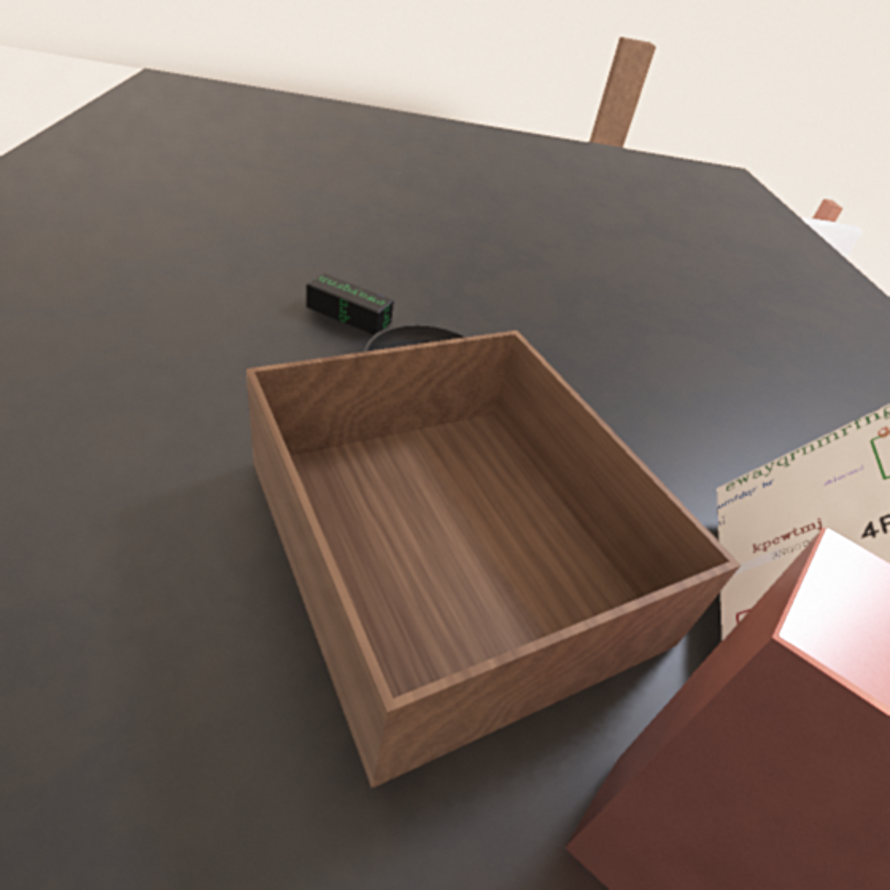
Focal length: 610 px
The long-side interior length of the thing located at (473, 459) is 15.9 cm.
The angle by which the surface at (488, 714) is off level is 90 deg.
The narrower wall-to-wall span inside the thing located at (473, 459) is 13.8 cm.
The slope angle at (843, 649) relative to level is 0 deg.
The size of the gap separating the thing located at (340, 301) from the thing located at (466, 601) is 9.6 cm.
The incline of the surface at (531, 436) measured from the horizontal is 90 deg.
